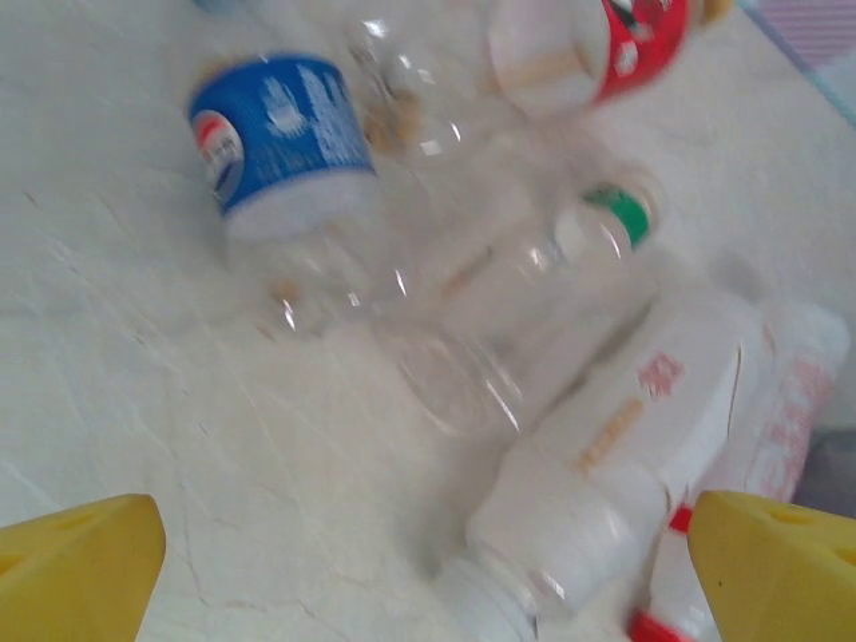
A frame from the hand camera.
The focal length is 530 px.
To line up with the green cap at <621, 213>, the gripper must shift right.
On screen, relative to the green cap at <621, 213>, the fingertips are lower.
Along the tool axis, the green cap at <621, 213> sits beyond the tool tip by 6.7 in.
